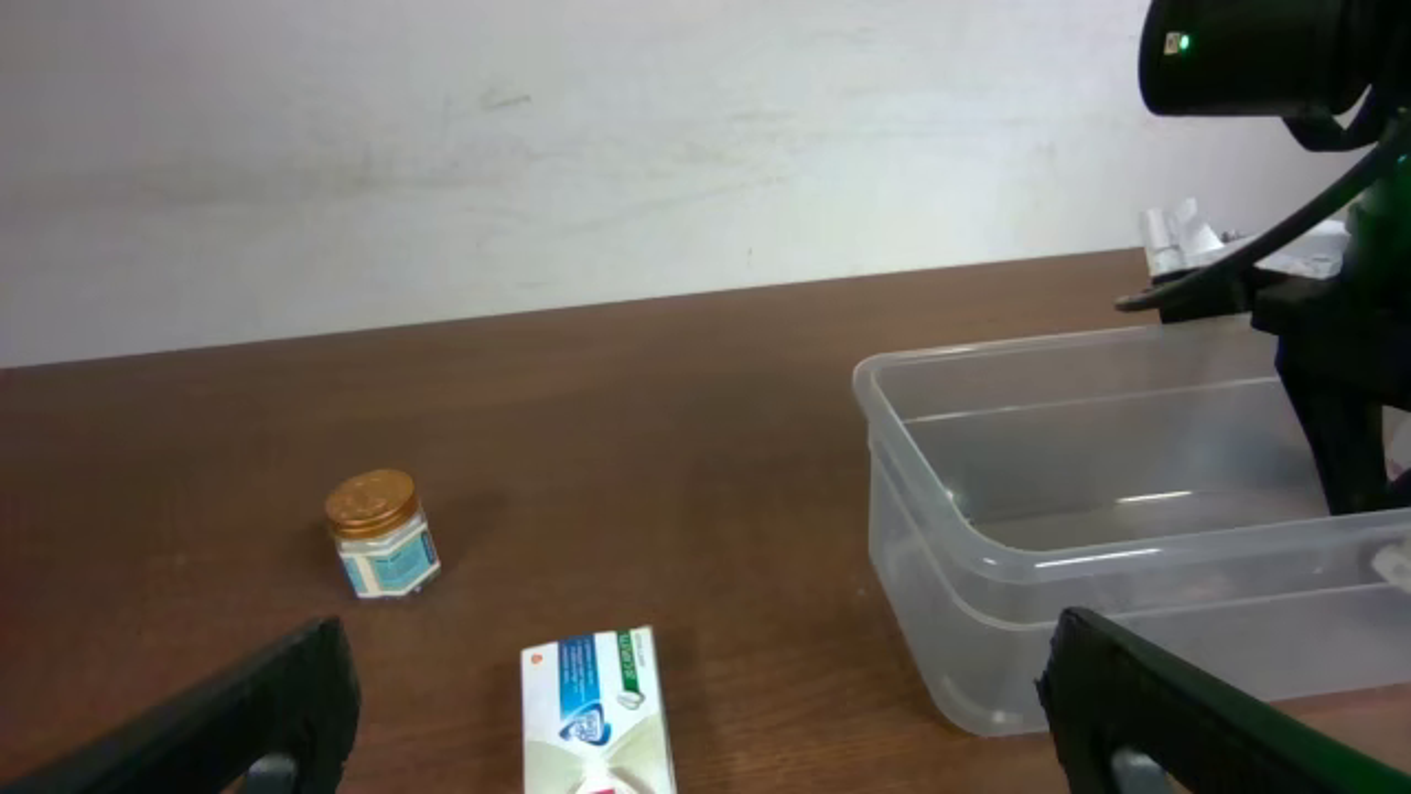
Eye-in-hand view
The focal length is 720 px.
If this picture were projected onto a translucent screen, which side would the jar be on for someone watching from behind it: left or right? right
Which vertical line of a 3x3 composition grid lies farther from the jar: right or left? right
